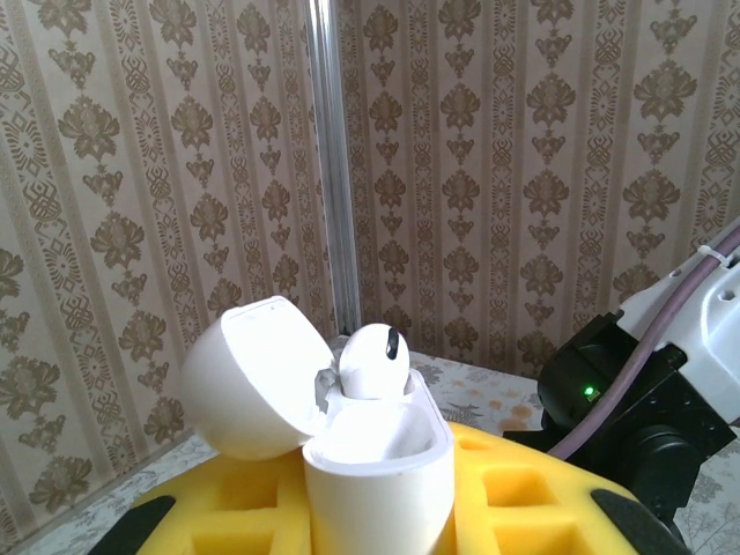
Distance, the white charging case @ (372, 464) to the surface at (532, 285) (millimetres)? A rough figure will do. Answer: Estimated: 743 millimeters.
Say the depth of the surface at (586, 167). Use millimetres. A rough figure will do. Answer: The camera is 651 millimeters from the surface at (586, 167).
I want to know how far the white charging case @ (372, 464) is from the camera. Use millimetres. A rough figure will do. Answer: The white charging case @ (372, 464) sits about 54 millimeters away.
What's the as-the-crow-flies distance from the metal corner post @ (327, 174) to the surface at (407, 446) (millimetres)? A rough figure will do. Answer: approx 852 millimeters
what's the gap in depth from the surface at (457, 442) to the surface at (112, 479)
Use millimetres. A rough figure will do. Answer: Looks like 524 millimeters.
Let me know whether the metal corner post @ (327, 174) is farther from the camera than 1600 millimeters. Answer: Nope.
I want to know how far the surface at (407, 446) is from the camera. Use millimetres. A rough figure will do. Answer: The surface at (407, 446) sits about 65 millimeters away.
